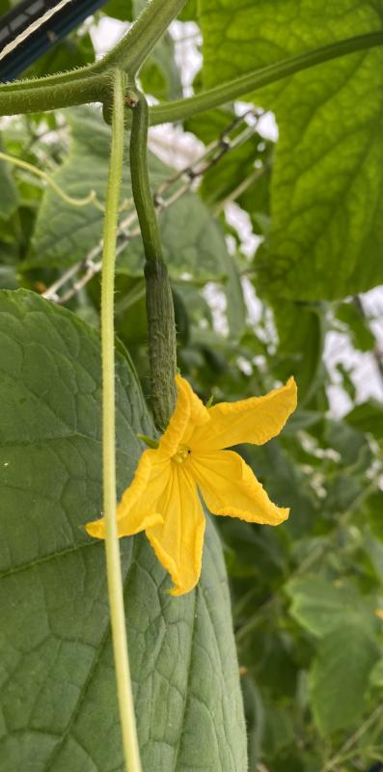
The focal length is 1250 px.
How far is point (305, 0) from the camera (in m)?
0.574
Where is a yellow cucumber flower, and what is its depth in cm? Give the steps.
Pixel: (200, 472)
Edges: (151, 543), (290, 379)
Apparent size = sqrt((290 - 151)**2 + (543 - 379)**2) = 215 px
True size ~ 6.4 cm
Distance = focal length * true size / apparent size = 1250 * 6.4 / 215 = 37.2 cm
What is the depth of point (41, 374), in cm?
38.3
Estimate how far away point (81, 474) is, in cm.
38.2
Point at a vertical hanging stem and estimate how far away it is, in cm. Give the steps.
Pixel: (154, 274)
Edges: (131, 92), (166, 425)
Apparent size = sqrt((166 - 131)**2 + (425 - 92)**2) = 335 px
True size ~ 10.5 cm
Distance = focal length * true size / apparent size = 1250 * 10.5 / 335 = 39.2 cm
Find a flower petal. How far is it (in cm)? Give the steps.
Pixel: (179, 531)
Edges: (178, 465), (180, 594)
Apparent size = sqrt((180 - 178)**2 + (594 - 465)**2) = 129 px
True size ~ 3.8 cm
Distance = focal length * true size / apparent size = 1250 * 3.8 / 129 = 36.8 cm
